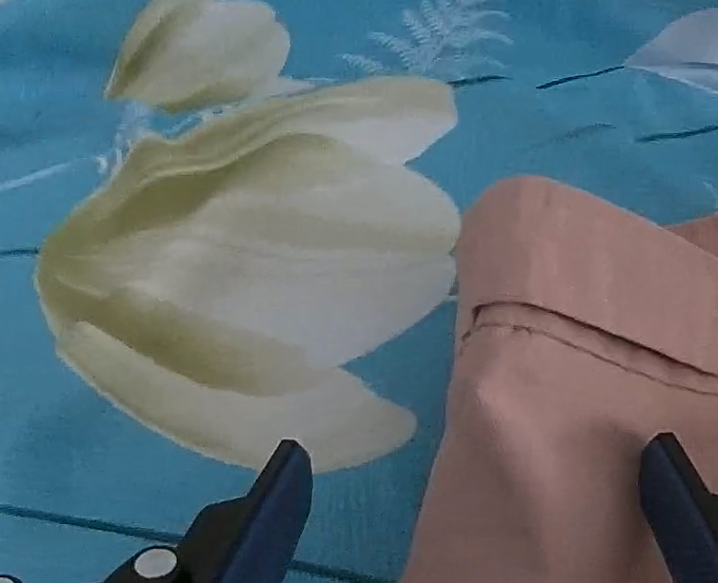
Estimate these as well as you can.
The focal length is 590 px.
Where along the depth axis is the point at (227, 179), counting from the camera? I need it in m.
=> 0.20
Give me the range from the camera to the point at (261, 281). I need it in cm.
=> 17
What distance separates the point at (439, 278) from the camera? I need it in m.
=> 0.16
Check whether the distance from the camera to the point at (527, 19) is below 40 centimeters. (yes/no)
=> Yes.
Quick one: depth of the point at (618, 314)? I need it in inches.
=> 4
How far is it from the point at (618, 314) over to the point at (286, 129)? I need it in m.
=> 0.14
